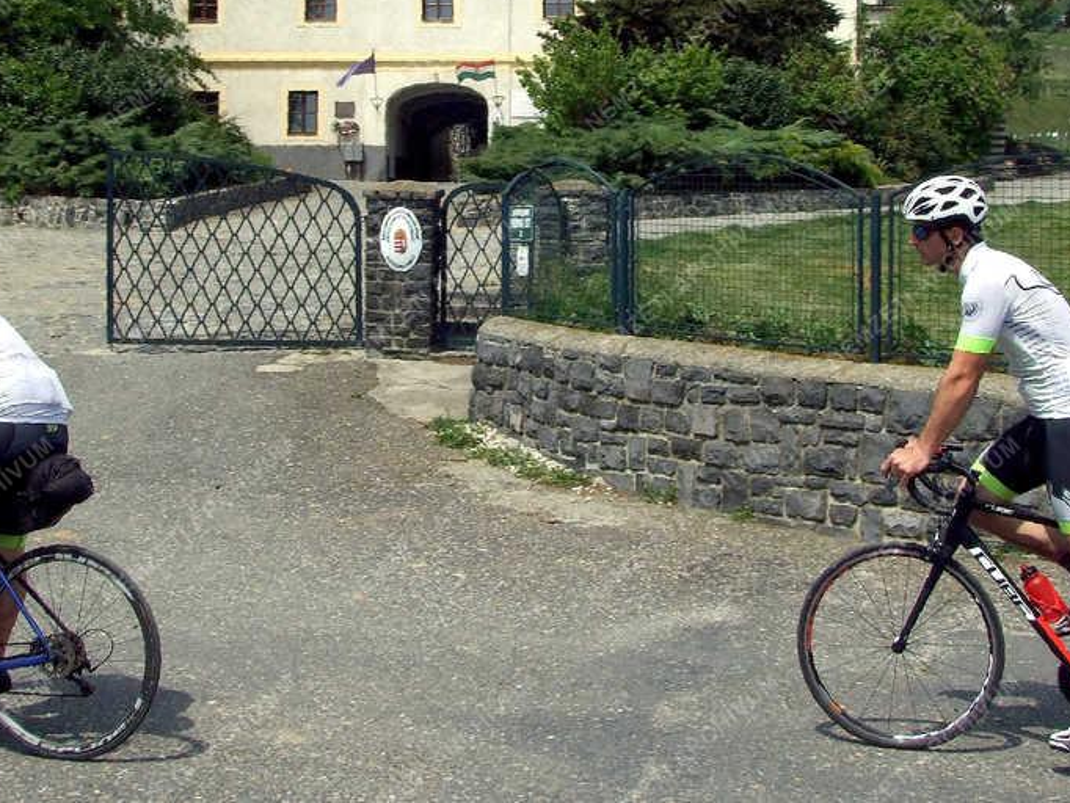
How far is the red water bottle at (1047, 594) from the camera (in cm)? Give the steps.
Opposite edges: (1021, 565), (1062, 620)
Actual size ≈ 22.1 cm
Size in pixels = sqrt((1062 - 1021)^2 + (620 - 565)^2) = 69 px
Focal length ≈ 1620 px
Distance from the camera = focal length * actual size / size in pixels = 1620 * 22.1 / 69 = 518.9 cm
